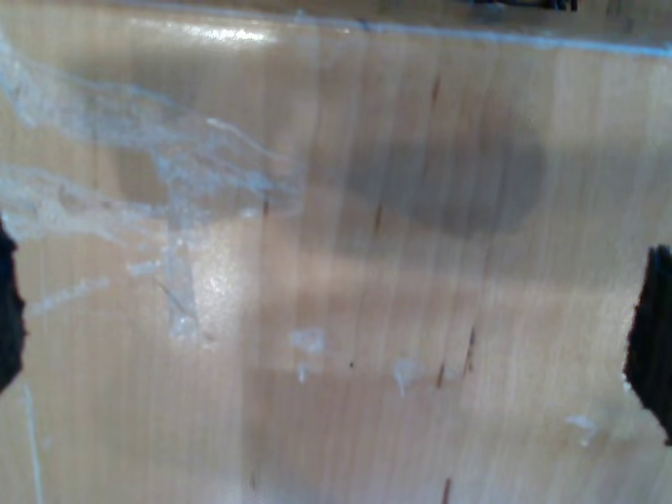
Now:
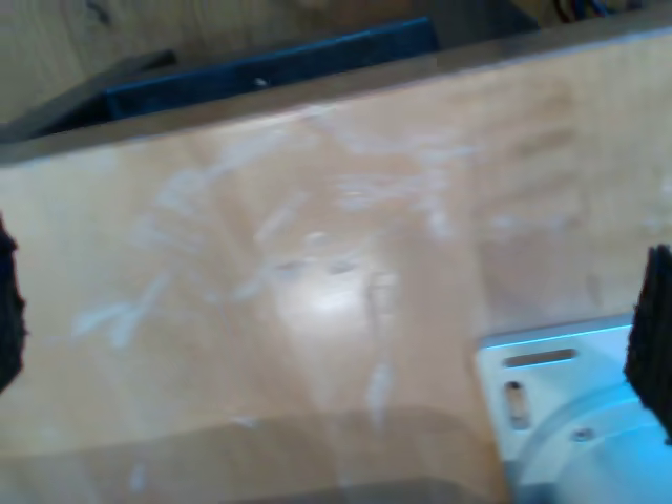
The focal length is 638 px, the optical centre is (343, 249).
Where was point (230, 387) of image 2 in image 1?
out of view
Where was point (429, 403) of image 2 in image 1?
out of view
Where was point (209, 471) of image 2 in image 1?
out of view
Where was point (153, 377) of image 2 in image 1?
out of view
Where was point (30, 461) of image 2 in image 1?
out of view
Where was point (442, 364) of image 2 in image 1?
out of view
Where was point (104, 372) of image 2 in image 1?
out of view
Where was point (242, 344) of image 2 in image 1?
out of view
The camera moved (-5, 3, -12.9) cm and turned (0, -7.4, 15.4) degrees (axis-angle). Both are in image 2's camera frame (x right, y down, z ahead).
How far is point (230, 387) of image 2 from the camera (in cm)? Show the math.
Match in image 1: out of view, so can't triangulate
Depth ≈ 30.8 cm
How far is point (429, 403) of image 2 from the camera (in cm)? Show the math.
Match in image 1: out of view, so can't triangulate
Depth ≈ 30.3 cm
